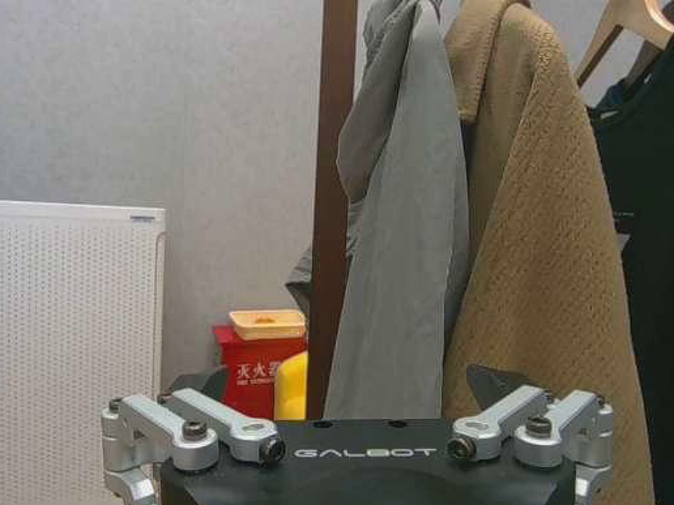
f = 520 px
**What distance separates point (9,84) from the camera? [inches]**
I'd estimate 66.7 inches.

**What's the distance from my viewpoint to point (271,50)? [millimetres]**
The camera is 2012 millimetres from point (271,50).

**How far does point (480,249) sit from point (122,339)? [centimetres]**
Approximately 146.4 centimetres.

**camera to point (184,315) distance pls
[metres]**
Its depth is about 2.012 metres.

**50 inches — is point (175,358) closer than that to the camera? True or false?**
false

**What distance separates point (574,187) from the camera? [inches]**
About 12.7 inches from the camera.

